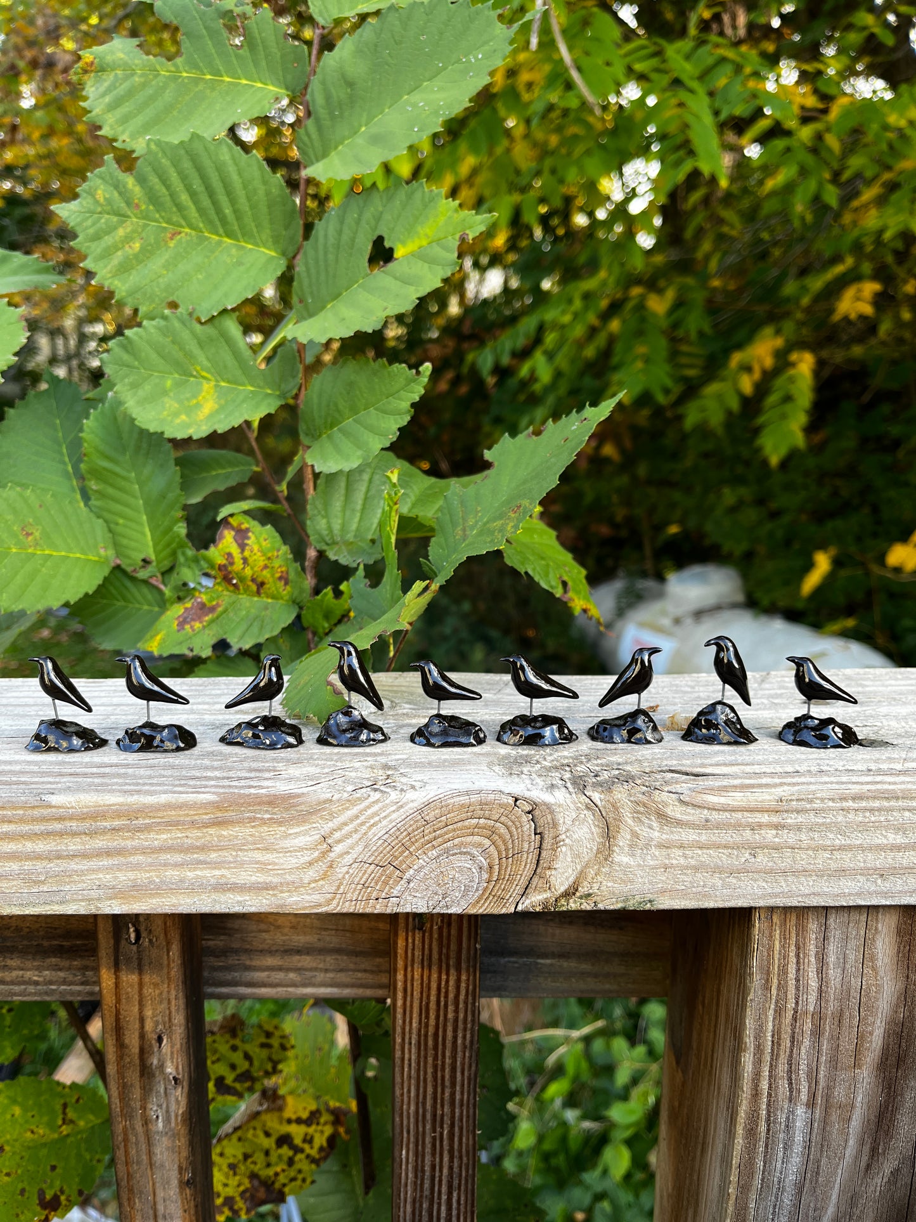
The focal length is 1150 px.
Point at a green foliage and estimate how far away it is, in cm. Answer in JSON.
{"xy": [184, 225], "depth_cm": 55.7}
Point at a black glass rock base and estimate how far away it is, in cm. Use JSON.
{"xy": [264, 735], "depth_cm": 49.9}
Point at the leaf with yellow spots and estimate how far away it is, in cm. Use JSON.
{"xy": [197, 377], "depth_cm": 56.4}
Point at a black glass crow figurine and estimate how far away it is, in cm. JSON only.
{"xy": [349, 715], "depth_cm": 50.5}
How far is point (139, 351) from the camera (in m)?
0.551
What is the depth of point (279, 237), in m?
0.572
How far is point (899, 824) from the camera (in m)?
0.464
